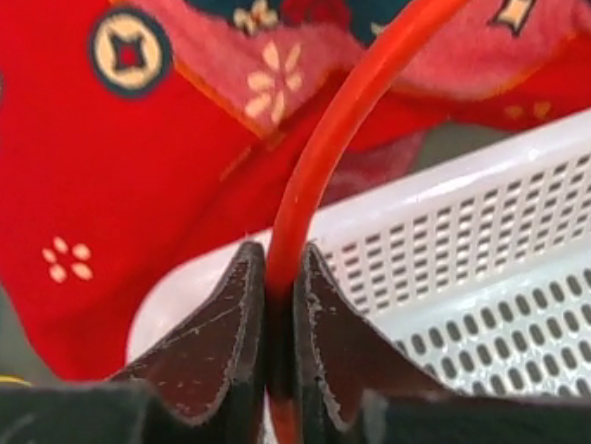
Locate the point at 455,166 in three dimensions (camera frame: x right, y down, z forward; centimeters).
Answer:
(6.4, -2.2, 26.9)

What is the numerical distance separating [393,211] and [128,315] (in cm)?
14.5

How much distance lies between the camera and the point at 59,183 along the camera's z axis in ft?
1.001

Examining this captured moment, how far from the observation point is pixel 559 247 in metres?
0.344

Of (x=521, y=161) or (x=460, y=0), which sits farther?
(x=521, y=161)

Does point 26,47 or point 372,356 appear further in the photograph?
point 26,47

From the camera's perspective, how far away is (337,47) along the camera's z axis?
322 millimetres

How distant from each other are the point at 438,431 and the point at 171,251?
301mm

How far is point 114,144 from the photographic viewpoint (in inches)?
11.58

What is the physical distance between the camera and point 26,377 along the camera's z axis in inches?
14.26

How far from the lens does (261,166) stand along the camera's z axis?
34.4 centimetres

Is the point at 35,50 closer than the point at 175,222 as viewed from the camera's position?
Yes

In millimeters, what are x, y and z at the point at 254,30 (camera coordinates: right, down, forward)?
(-18, -84, 293)

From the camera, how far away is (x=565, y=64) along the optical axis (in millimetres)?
341

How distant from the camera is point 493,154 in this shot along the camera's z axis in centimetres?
26.8

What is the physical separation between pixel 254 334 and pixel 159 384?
21mm

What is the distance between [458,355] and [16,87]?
24.6cm

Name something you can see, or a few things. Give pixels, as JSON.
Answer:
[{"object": "red cable", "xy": [439, 6]}]
